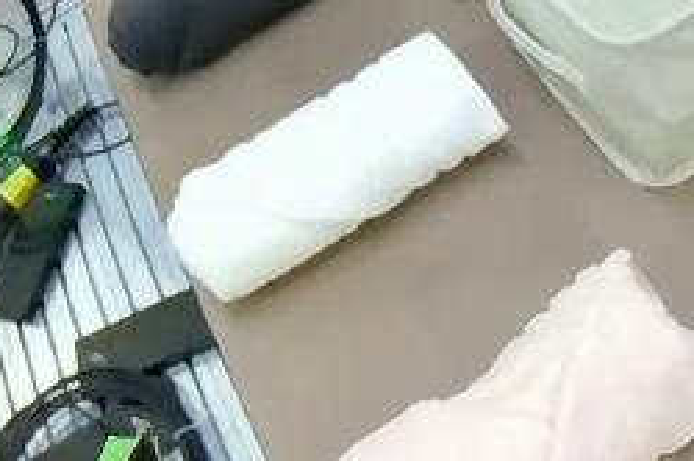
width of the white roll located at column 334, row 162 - 3.3in.
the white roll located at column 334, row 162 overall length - 8.5in.
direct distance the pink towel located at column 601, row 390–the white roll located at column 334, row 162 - 9.0in.
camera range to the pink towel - 18.7in.
